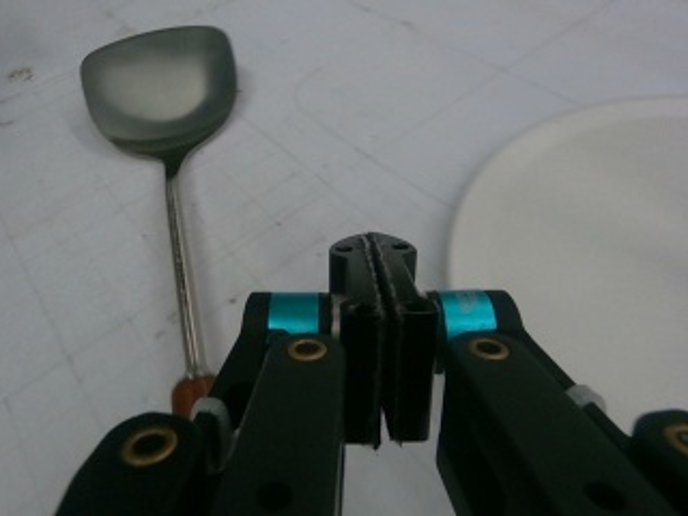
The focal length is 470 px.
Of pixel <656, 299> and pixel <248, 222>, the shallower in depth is pixel <656, 299>.
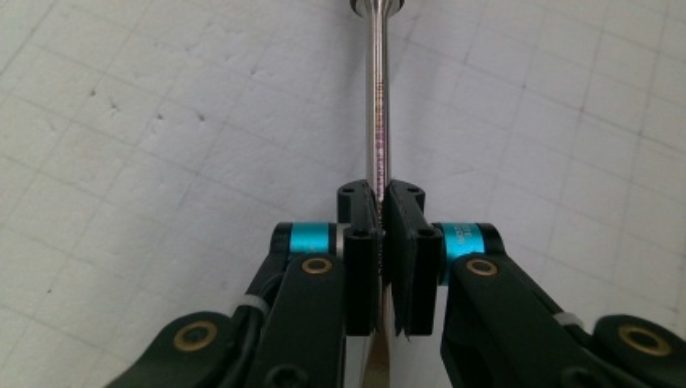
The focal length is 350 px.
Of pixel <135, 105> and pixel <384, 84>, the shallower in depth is pixel <384, 84>.
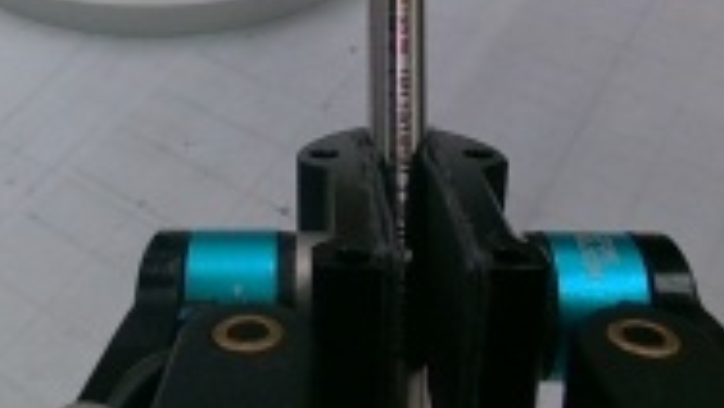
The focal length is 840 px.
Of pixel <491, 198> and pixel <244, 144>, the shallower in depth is pixel <491, 198>.
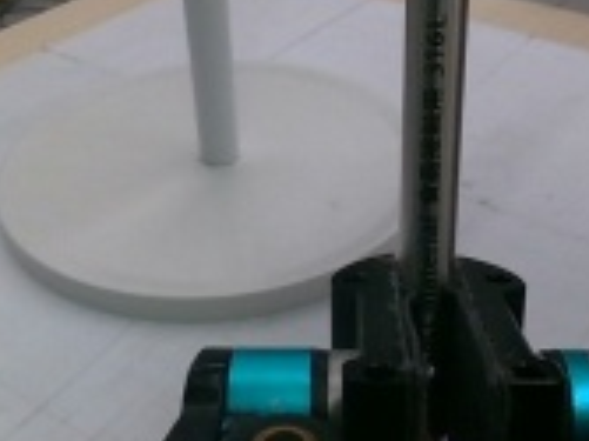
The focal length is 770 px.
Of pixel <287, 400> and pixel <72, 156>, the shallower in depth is pixel <287, 400>.
